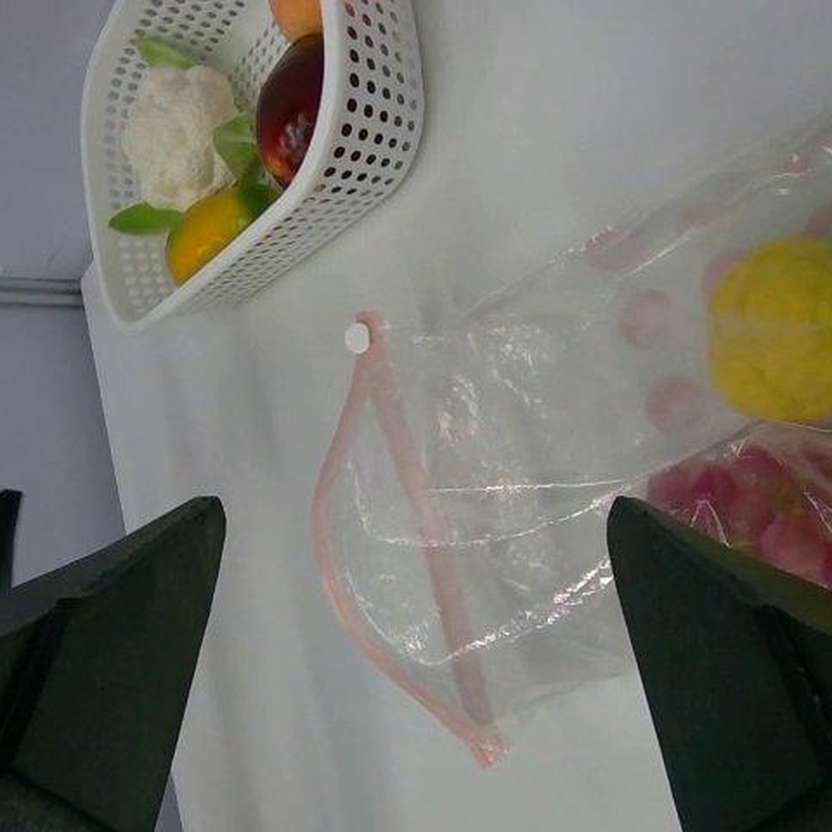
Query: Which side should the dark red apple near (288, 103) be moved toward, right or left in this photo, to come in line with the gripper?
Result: right
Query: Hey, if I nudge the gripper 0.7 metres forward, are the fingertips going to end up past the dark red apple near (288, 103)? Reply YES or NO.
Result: YES
